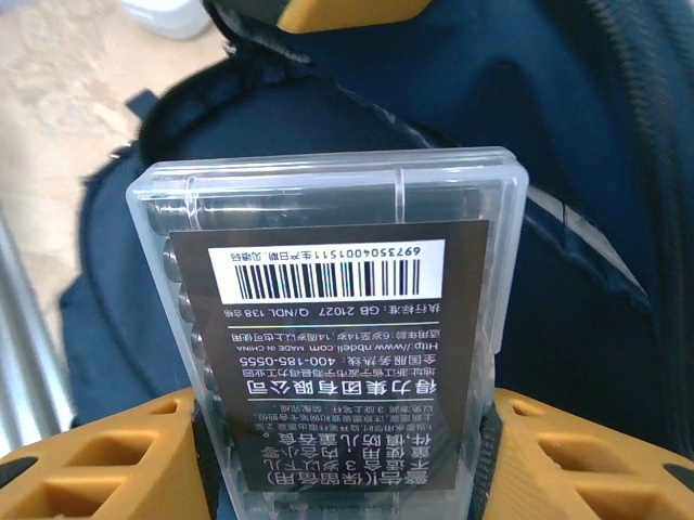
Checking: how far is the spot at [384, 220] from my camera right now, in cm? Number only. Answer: 6.4
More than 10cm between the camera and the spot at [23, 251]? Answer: Yep
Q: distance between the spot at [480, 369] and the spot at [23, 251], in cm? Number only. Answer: 37.2
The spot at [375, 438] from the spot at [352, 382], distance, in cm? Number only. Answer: 1.5
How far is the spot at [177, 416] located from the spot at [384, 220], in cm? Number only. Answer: 5.2
